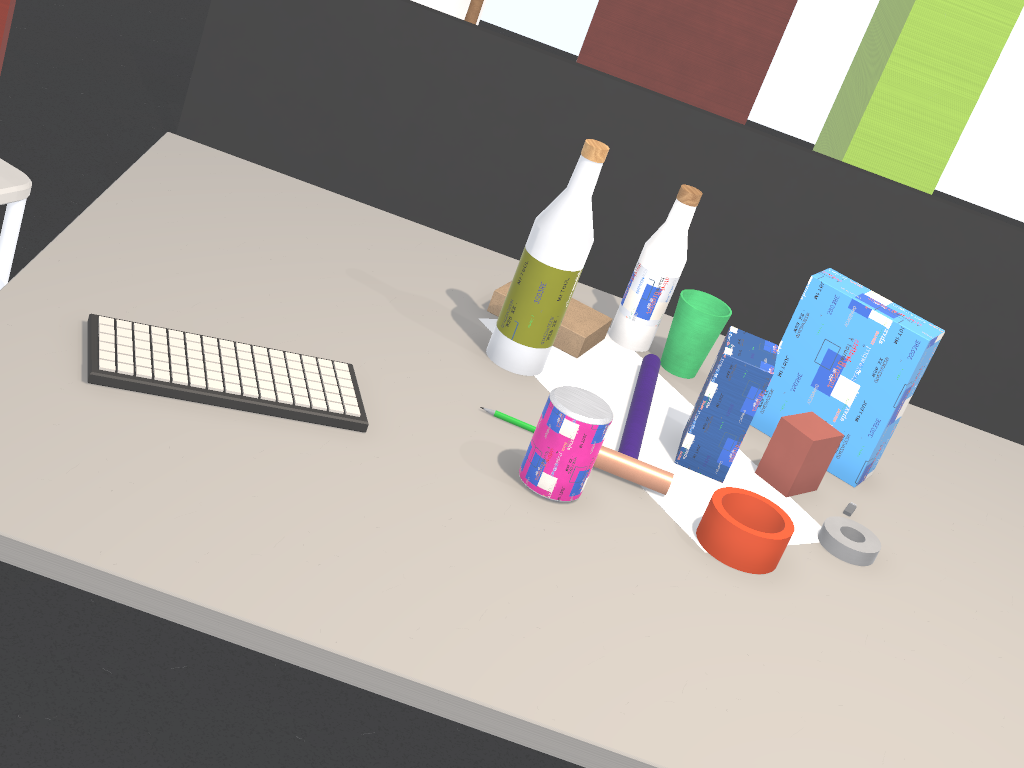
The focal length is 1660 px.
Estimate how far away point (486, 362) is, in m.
2.066
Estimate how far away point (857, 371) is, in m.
2.072
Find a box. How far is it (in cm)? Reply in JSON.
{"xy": [848, 368], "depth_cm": 207.7}
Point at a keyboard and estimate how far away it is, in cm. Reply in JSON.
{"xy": [223, 373], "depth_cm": 178.9}
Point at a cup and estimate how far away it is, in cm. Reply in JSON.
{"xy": [693, 332], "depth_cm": 218.8}
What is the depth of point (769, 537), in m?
1.810
